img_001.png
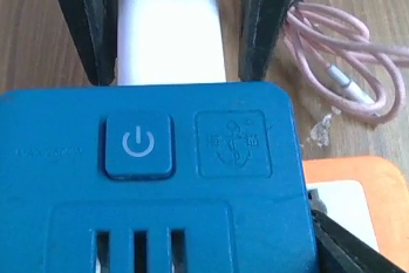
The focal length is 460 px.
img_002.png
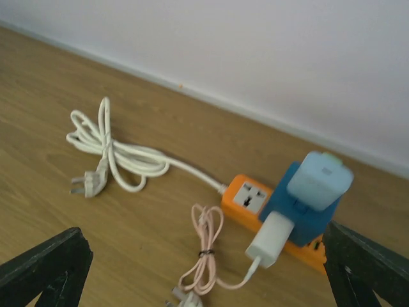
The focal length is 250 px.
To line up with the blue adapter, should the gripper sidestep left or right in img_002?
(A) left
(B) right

(B) right

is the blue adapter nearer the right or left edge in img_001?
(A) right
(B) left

(B) left

